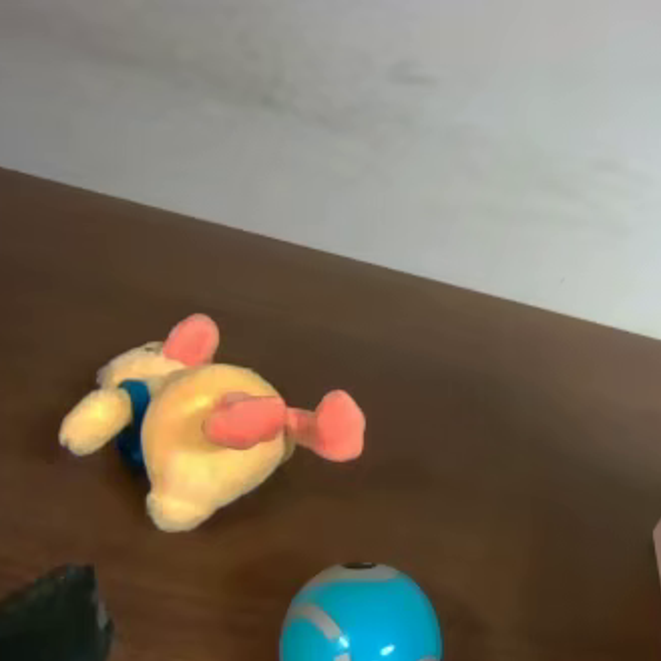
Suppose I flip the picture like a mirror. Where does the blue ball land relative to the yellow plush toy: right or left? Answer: left
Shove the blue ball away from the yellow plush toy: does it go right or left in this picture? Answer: right
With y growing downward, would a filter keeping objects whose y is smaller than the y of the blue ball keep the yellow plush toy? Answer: yes
